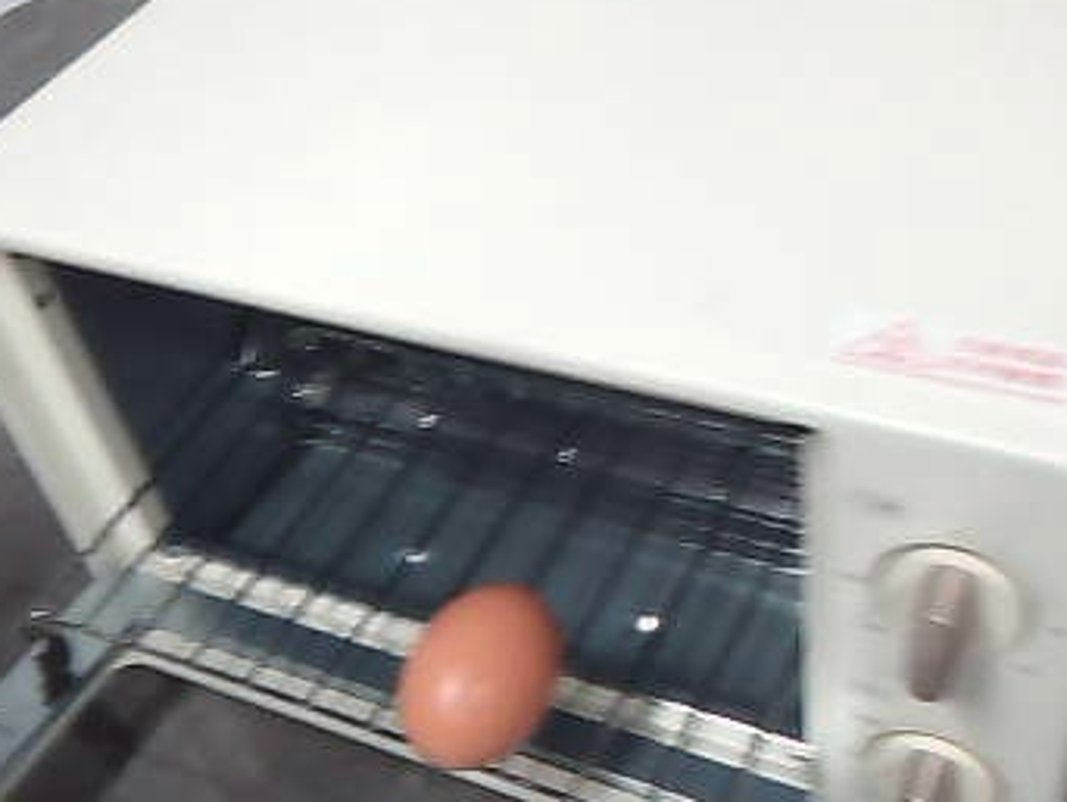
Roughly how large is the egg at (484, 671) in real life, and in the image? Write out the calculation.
Physical size ≈ 6.1 cm
Endpoints: (432, 759), (533, 590)
Size in pixels = √((533 - 432)² + (759 - 590)²) = 197 px
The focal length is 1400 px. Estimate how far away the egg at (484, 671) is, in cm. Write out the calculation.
Depth = focal length · physical size / size in pixels = 1400 · 6.1 / 197 = 43.4 cm
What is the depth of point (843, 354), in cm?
31.5
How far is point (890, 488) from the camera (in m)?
0.312
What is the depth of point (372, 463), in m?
0.585
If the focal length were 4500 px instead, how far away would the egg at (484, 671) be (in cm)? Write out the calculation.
Depth = focal length · physical size / size in pixels = 4500 · 6.1 / 197 = 139.3 cm
